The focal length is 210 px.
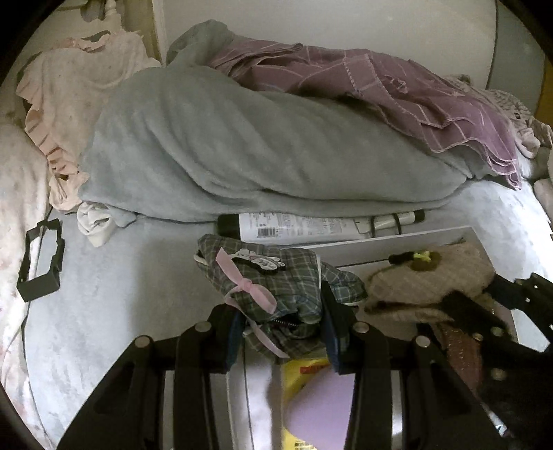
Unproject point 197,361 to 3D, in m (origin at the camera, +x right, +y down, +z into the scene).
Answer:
(-0.029, 0.044, 0.059)

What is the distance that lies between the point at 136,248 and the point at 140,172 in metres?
0.091

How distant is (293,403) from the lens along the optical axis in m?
0.102

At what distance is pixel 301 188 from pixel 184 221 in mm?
130

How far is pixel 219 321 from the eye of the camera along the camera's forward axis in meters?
0.084

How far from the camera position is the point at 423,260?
0.127 metres

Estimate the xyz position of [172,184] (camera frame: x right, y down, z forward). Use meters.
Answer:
(-0.104, -0.046, 0.181)

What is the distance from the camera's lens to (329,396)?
0.099 m

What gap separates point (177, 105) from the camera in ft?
0.516

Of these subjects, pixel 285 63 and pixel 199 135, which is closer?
pixel 199 135

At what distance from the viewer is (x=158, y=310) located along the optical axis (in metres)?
0.166

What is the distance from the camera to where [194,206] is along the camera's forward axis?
0.197 metres

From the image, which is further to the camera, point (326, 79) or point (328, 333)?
point (326, 79)

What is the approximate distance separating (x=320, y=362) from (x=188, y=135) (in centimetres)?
21.3

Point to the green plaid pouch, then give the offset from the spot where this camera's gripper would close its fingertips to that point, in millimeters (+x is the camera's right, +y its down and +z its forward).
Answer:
(277, 277), offset (-2, -9, -11)

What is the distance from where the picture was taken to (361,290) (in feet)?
0.455

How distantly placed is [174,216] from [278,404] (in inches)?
8.09

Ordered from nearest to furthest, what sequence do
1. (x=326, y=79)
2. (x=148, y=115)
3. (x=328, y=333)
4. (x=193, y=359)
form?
(x=193, y=359), (x=328, y=333), (x=148, y=115), (x=326, y=79)
